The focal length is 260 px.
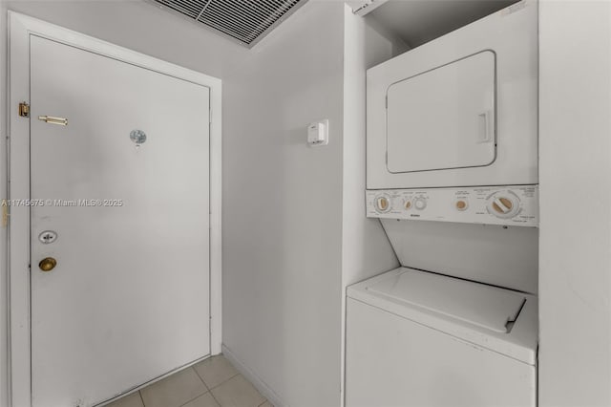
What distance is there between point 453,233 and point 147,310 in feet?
6.91

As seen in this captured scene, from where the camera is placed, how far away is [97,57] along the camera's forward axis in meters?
1.66

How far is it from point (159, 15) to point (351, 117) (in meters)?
1.22

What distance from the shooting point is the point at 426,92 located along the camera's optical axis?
3.86ft

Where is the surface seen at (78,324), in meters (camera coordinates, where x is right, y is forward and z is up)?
(-1.44, 1.62, -0.77)

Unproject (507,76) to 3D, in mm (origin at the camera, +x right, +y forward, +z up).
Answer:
(751, 953, 470)

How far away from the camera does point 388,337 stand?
1139mm

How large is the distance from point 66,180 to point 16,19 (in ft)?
2.91

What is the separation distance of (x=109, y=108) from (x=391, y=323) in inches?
83.5

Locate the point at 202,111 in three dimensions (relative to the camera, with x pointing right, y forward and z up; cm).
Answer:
(-86, 214, 77)

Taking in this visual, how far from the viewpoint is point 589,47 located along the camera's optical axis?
716mm

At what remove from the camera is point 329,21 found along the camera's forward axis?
4.35ft

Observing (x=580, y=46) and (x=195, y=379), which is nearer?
(x=580, y=46)

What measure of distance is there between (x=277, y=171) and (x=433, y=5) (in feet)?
3.94

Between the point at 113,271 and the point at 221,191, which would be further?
the point at 221,191

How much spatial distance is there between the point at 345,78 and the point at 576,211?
1.02 metres

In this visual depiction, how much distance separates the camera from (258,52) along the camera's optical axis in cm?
182

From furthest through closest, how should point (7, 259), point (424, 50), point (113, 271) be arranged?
point (113, 271) > point (7, 259) > point (424, 50)

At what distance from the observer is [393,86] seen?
1.29 meters

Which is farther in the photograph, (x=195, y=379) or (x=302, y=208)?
(x=195, y=379)

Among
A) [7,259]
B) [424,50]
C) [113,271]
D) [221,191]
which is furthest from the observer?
[221,191]

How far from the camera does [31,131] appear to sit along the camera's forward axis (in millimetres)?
1460

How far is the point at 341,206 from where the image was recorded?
4.22 feet
